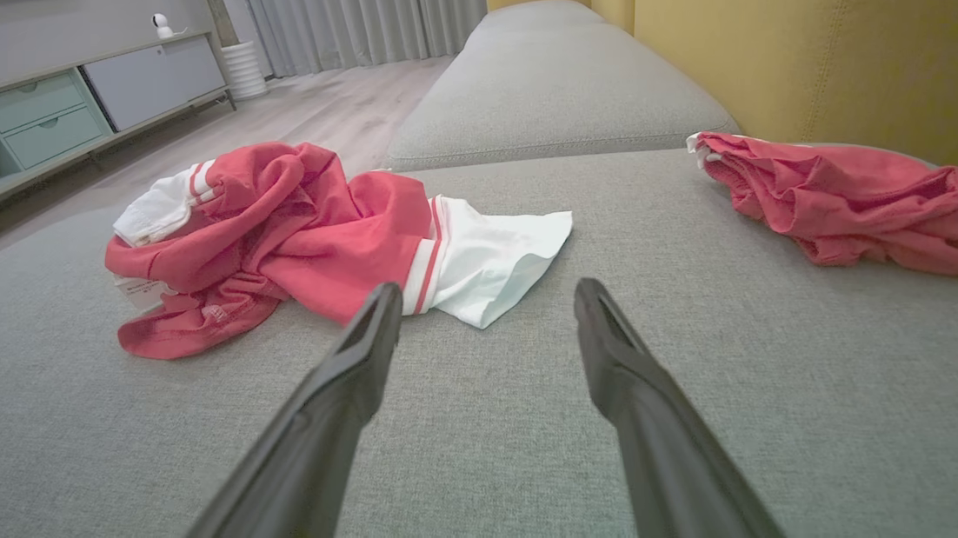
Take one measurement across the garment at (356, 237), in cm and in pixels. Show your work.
Actual span ≈ 30.0 cm
Endpoints: (105, 262), (570, 216)
Span in pixels = √((570 − 105)² + (262 − 216)²) = 467 px
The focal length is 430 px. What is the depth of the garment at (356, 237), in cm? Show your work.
Distance from the camera = focal length × actual span / span in pixels = 430 × 30.0 / 467 = 27.6 cm
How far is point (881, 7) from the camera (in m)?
0.434
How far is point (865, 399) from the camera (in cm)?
18.6
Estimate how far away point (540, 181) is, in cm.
40.0
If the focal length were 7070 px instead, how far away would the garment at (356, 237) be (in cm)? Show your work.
Distance from the camera = focal length × actual span / span in pixels = 7070 × 30.0 / 467 = 454.2 cm
